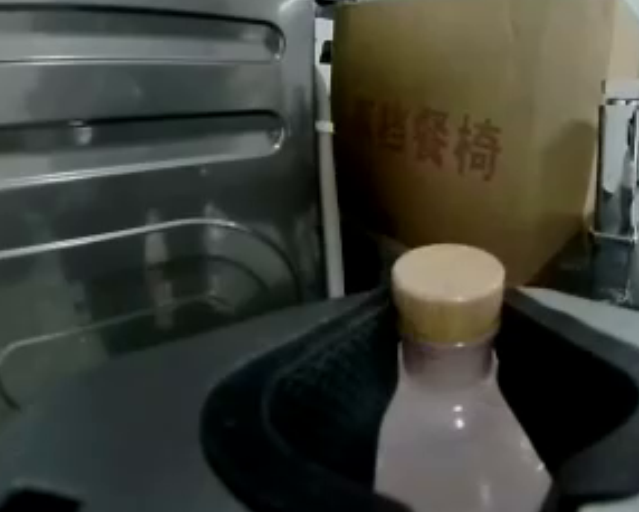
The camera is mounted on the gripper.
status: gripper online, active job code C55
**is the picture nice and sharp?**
no, it's a bit soft and blurry.

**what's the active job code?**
C55

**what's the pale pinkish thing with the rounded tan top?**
a bottle with a cap

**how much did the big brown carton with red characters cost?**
i can't tell its price from a photo.

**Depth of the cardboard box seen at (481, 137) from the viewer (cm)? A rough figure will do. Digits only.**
40

